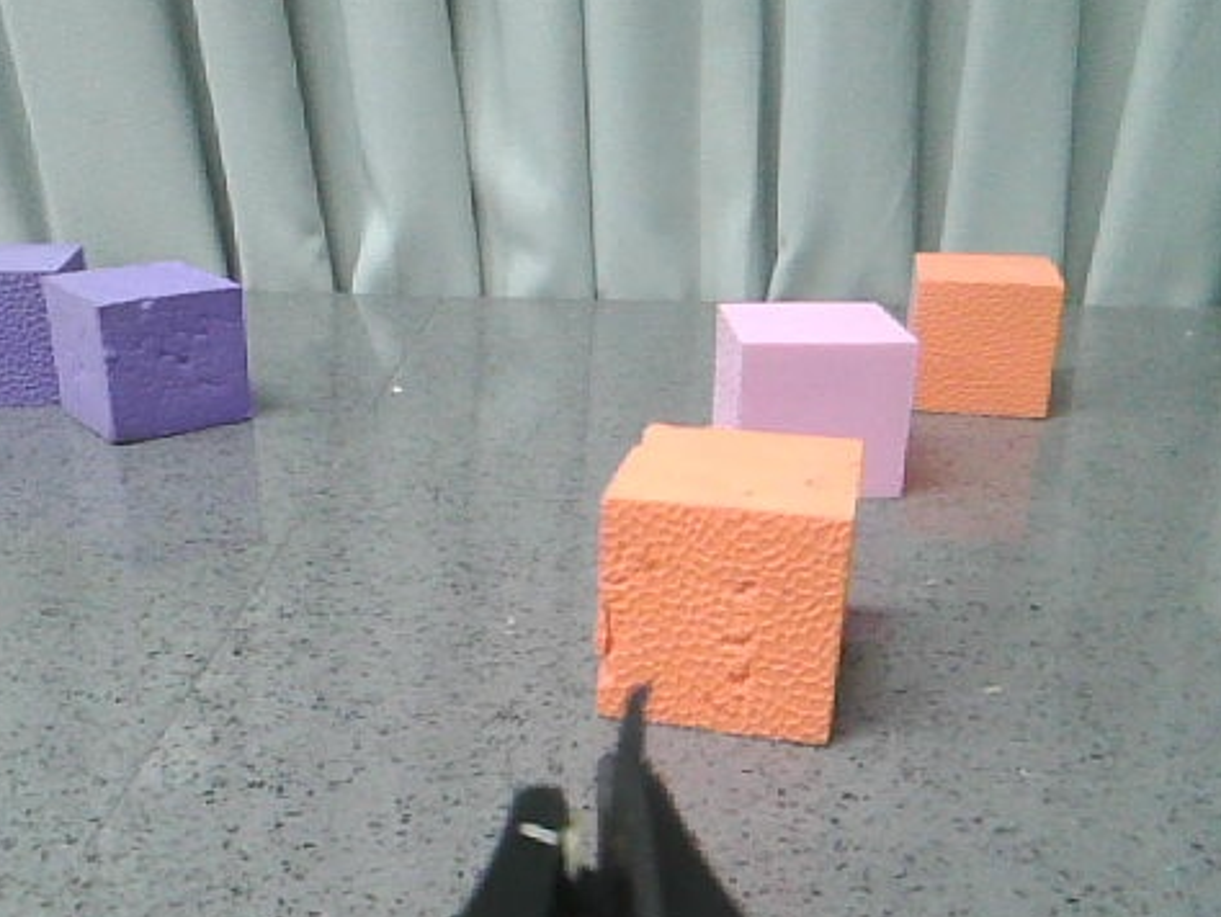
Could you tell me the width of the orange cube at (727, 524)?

About 0.058 m

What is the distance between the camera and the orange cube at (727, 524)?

About 0.295 m

